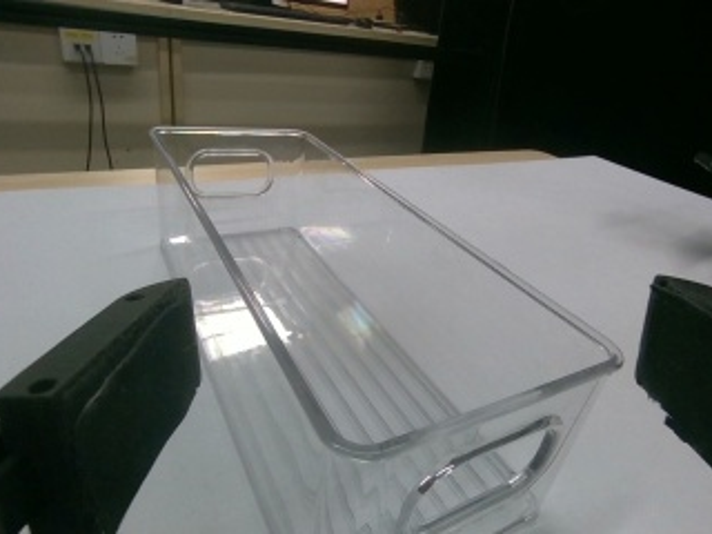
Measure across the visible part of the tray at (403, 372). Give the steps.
True span ≈ 12.9 cm
Edges: (245, 466), (422, 211)
Apparent span = √((422 - 245)² + (466 - 211)²) = 310 px
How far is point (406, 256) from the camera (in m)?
0.236
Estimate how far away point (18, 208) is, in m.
0.335
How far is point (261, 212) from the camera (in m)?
0.341
